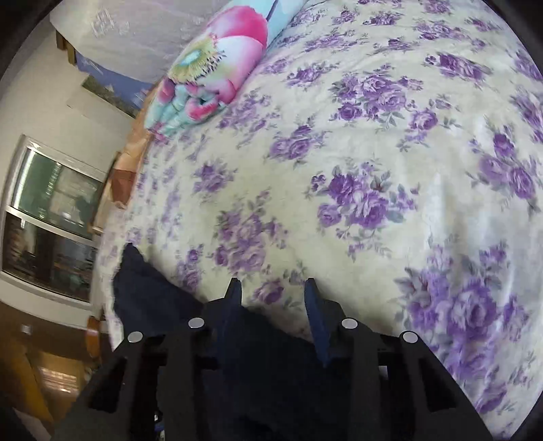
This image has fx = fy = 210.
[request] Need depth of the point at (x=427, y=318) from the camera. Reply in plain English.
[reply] Somewhere near 0.074 m.
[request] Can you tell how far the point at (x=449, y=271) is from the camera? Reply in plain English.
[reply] The depth is 0.073 m.
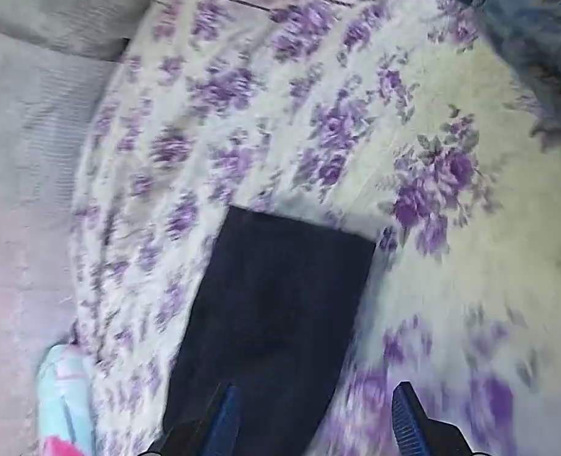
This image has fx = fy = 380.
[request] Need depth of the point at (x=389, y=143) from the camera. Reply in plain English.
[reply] Somewhere near 0.169 m.
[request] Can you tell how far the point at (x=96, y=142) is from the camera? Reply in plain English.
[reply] The depth is 0.501 m.
